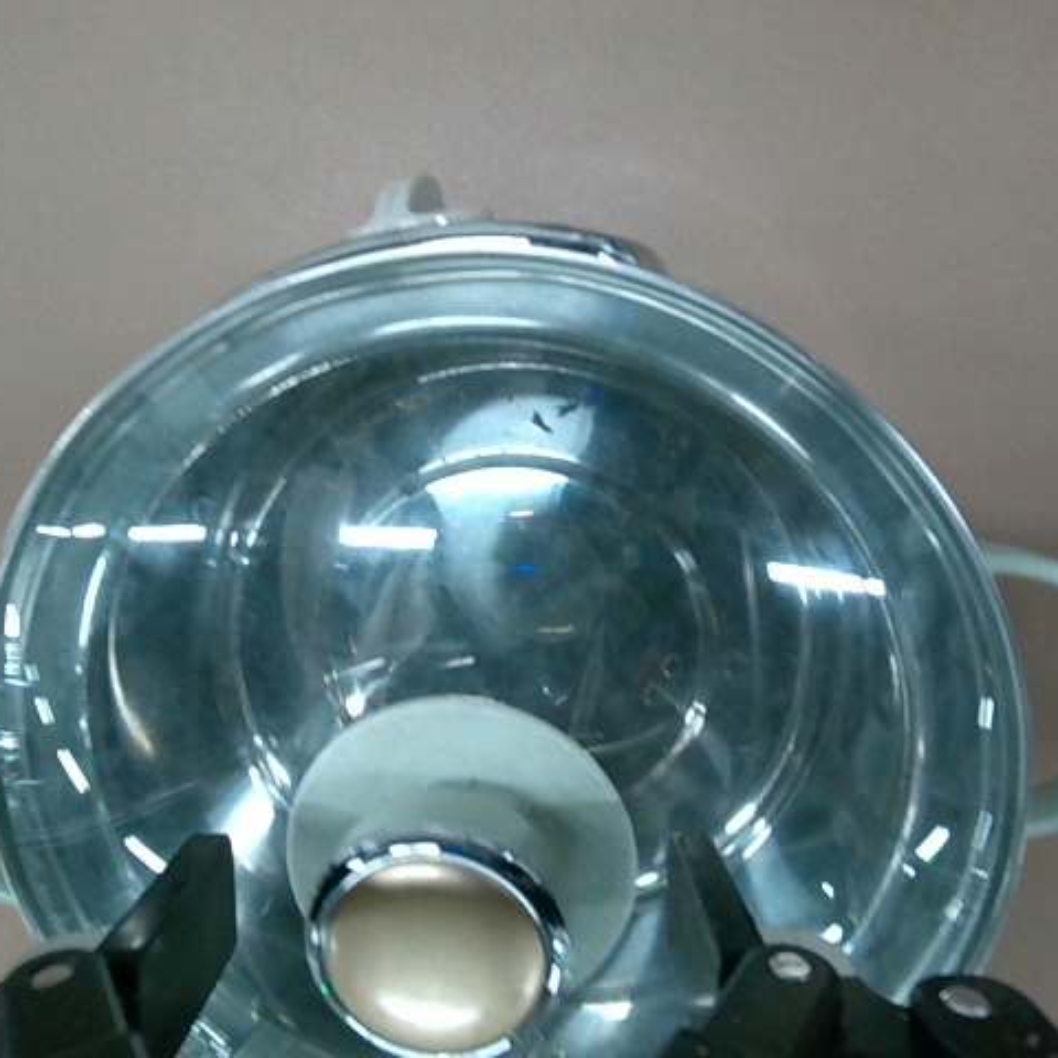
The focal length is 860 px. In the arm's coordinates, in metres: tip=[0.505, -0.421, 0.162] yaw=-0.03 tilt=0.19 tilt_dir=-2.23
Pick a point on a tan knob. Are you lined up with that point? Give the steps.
Tan knob: at (435, 955)
Where the gripper would land: (451, 861)
Error right in the image ≈ 0.001 m
Error up in the image ≈ -0.003 m
Image right, in the arm's axes = (cos(yaw), sin(yaw)) = (cos(-0.03), sin(-0.03)) = (1.000, -0.030)
Image up, in the arm's axes = (-sin(yaw), cos(yaw)) = (0.030, 1.000)
Move = error right × image right + error up × image up = 0.001 × (1.000, -0.030) + (-0.003) × (0.030, 1.000) = (0.001, -0.003) m
Goal = tip + move = (0.505, -0.421) + (0.001, -0.003) = (0.506, -0.424) m
Distance to move = √(0.001² + (-0.003)²) = 0.003 m
Lined up (within 0.02 m)? 0.003 < 0.02, so yes
